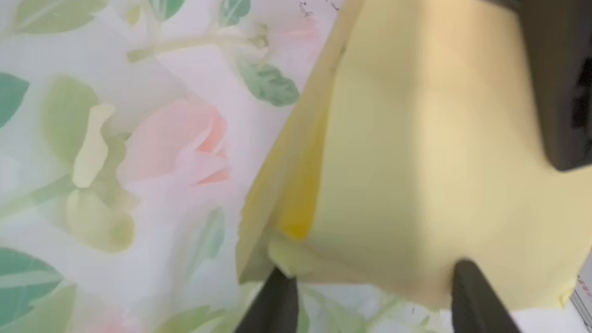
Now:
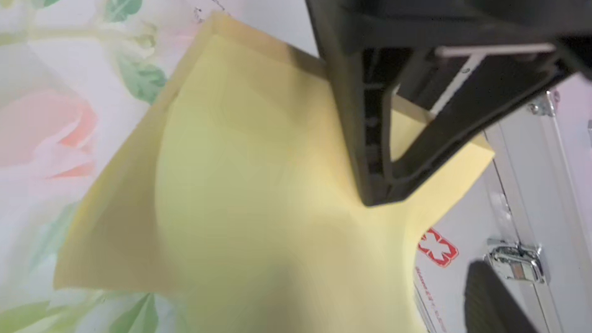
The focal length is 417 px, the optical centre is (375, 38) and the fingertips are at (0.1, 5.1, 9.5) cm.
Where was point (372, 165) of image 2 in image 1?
[576, 116]
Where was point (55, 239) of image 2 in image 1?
[206, 244]
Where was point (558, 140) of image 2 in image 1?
out of view
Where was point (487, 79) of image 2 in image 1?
out of view
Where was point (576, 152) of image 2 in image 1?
out of view
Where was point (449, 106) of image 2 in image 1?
out of view
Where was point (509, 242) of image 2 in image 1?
out of view
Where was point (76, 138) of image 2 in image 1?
[210, 144]
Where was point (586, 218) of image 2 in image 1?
out of view
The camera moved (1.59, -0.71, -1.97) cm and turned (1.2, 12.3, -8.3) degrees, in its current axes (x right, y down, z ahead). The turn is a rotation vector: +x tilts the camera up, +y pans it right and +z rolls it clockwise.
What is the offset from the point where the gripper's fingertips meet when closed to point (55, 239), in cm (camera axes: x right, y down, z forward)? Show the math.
In image 1: (206, 244)
Lens distortion: small
Without the rotation = (206, 244) rotated by (-1.2, -12.3, 8.3) degrees = (53, 246)
Parallax in y = 246 − 239 = 7 px, too small to triangulate
Depth by eye ≈ 17.6 cm
Right of the camera ≈ -13.5 cm
Down from the camera ≈ 7.9 cm
Offset = (right, down, depth) − fingertips = (-13.5, 7.9, 17.6) − (0.1, 5.1, 9.5) = (-13.6, 2.8, 8.1) cm
Between the fingers? no
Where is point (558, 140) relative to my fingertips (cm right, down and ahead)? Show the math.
In image 1: out of view, so can't triangulate
Depth by eye ≈ 23.5 cm
Right of the camera ≈ 10.3 cm
Down from the camera ≈ 5.3 cm
Offset = (right, down, depth) − fingertips = (10.3, 5.3, 23.5) − (0.1, 5.1, 9.5) = (10.2, 0.2, 14.0) cm
Between the fingers? no
